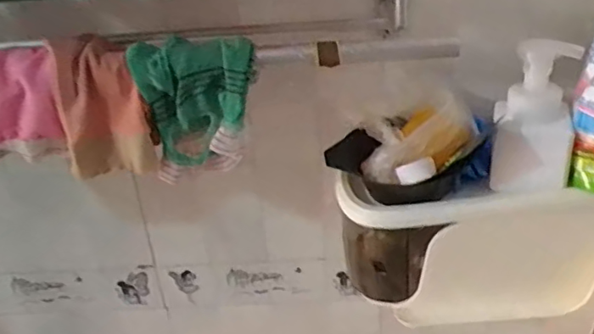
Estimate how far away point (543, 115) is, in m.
0.469
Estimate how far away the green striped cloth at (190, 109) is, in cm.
45.5
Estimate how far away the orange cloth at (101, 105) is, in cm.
45.7
